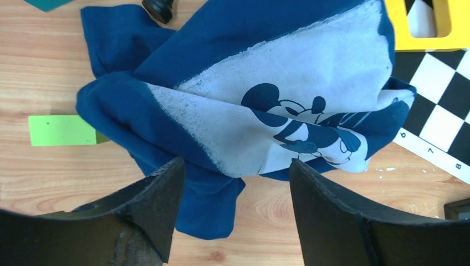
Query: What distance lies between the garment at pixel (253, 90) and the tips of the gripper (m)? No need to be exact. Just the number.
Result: 0.05
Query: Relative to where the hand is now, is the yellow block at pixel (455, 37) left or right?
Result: right
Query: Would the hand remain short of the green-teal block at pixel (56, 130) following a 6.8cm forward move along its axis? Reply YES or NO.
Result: NO.
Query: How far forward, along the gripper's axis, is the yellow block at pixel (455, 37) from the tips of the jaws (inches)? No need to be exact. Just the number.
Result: 4
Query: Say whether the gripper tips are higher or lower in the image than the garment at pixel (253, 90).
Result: Lower.
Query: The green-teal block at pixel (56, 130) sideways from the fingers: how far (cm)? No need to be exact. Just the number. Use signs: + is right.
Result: -14
